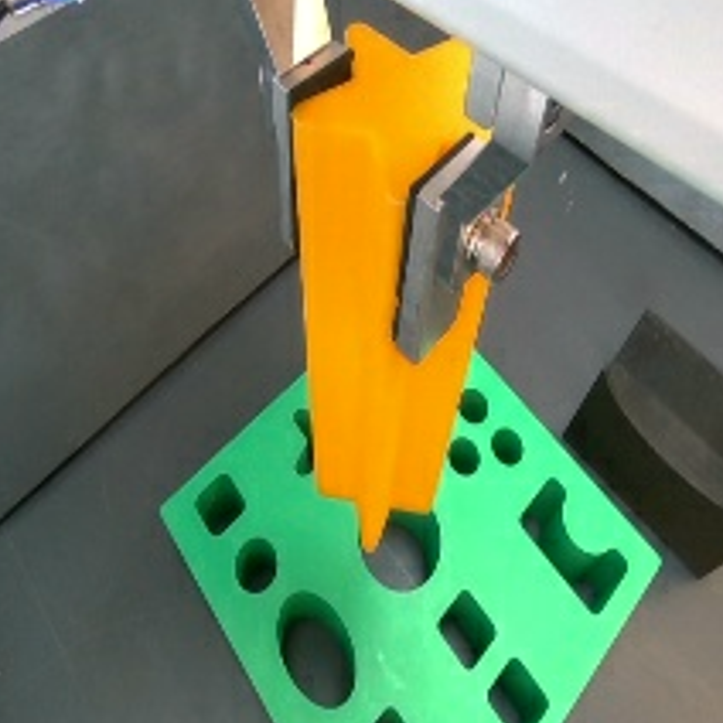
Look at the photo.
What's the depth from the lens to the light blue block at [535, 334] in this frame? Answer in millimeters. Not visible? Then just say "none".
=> none
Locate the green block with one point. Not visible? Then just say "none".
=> [312, 571]
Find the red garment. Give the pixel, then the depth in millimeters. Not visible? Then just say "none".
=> none
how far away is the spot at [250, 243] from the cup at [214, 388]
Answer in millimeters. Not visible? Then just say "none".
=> none
